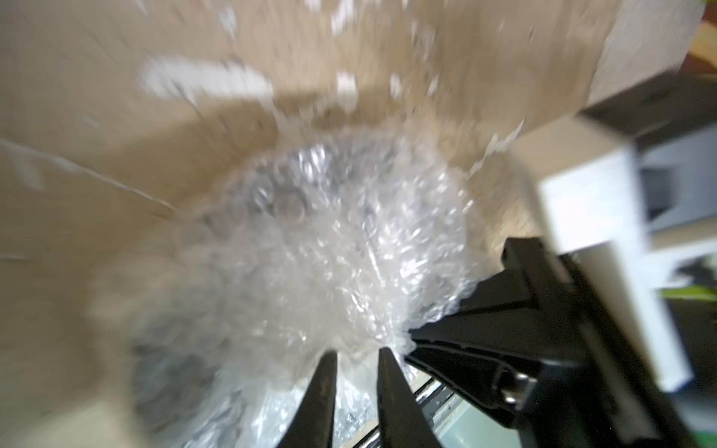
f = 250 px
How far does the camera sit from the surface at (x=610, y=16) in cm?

23.2

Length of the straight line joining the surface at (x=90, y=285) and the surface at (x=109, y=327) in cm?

1.4

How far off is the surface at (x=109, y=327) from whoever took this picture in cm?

7.8

